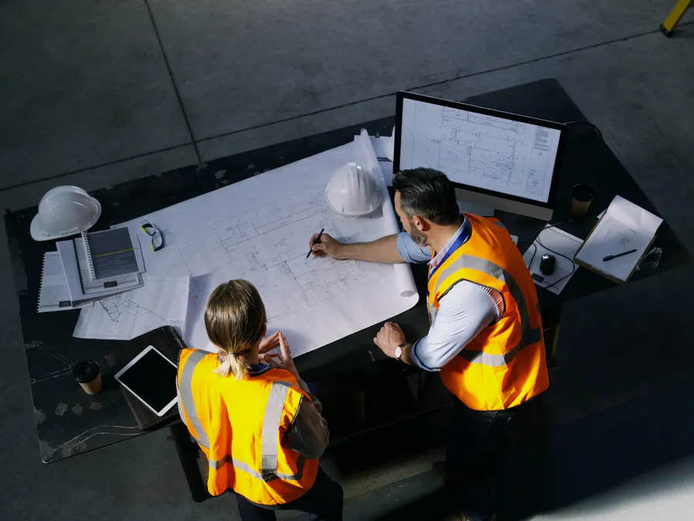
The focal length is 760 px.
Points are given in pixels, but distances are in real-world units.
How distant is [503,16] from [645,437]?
3.30 metres

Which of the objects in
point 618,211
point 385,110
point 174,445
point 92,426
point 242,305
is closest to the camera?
point 242,305

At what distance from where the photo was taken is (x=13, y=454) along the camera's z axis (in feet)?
11.2

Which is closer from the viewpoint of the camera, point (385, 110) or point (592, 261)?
point (592, 261)

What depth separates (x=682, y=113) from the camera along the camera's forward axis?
467 cm

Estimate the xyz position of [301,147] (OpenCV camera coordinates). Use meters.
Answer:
(-0.19, -0.48, 3.21)

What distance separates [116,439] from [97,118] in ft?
9.86

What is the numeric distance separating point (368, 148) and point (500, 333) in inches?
45.5

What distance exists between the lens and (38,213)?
2.93 meters

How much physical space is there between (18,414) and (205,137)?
198 cm

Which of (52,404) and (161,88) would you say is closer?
(52,404)

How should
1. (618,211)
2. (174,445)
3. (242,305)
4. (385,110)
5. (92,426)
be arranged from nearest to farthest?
1. (242,305)
2. (92,426)
3. (618,211)
4. (174,445)
5. (385,110)

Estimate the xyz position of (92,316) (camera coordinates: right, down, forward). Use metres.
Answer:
(-0.89, 0.20, 2.68)

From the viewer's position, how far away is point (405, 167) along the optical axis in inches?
112

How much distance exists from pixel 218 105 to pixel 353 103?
866 mm

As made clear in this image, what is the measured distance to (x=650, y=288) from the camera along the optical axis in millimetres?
3844

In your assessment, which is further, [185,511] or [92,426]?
[185,511]

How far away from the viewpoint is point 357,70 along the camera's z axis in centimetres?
508

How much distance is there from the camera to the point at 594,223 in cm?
287

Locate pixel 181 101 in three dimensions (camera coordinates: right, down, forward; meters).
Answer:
(-1.06, -1.02, 4.93)

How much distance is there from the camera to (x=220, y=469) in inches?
87.7

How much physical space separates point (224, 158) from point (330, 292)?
846 mm

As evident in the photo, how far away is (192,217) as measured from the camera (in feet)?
9.75
